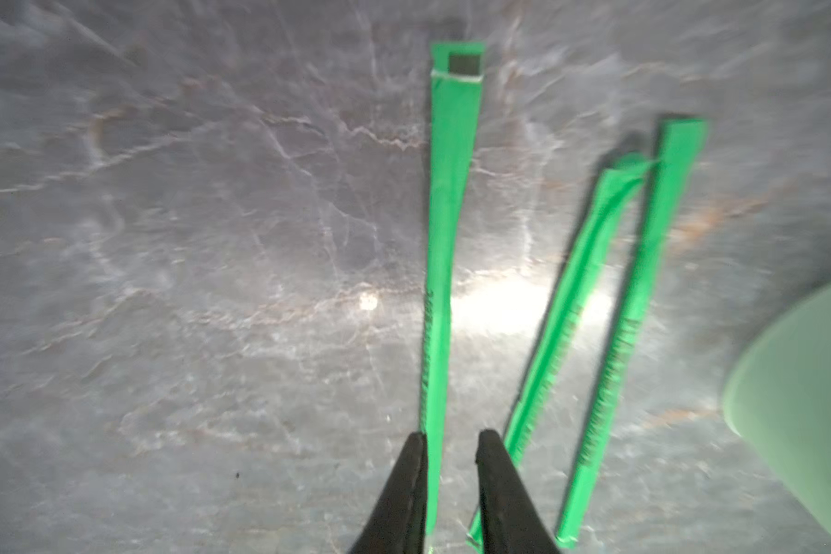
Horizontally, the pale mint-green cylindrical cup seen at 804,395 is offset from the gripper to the right.
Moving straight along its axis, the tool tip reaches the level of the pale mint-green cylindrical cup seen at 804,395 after 0.025 metres.
